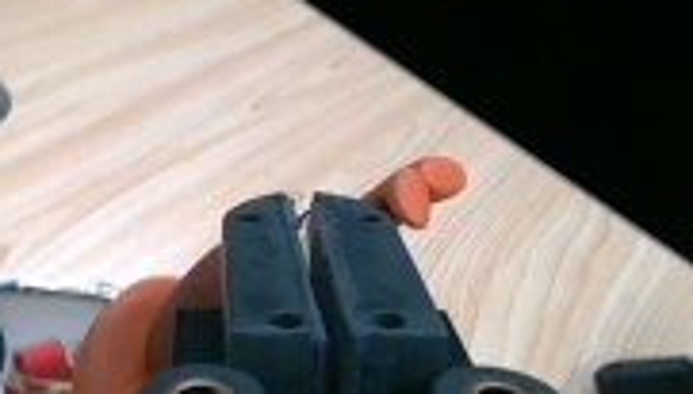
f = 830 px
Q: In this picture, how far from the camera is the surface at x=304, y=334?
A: Its depth is about 8.3 centimeters.
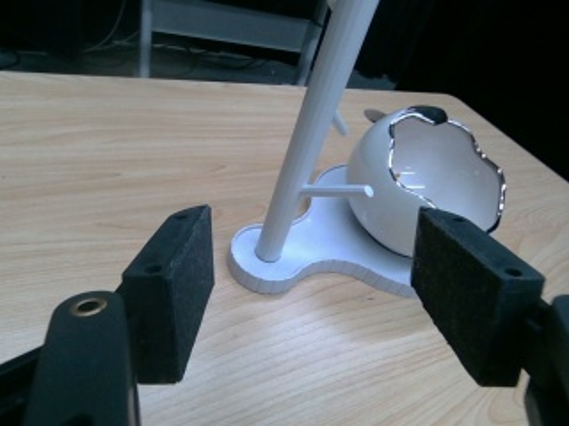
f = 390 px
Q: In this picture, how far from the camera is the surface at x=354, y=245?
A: Its depth is about 36.5 centimeters.
